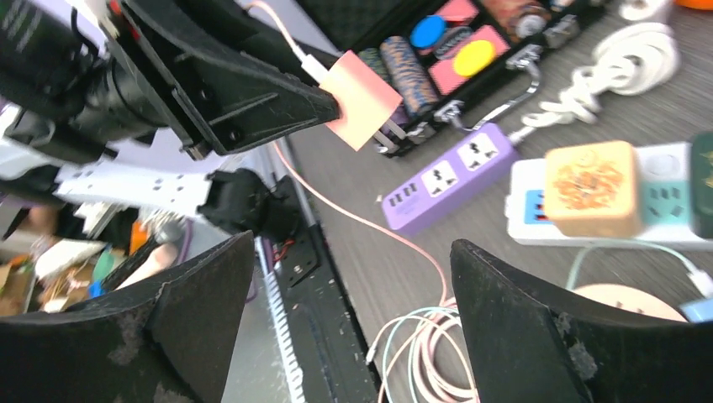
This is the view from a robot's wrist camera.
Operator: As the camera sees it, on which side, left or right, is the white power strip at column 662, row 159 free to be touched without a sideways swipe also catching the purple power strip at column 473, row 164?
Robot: right
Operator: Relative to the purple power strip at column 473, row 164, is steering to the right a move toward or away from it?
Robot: toward
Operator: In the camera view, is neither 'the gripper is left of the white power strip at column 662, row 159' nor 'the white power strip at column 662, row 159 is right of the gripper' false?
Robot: yes
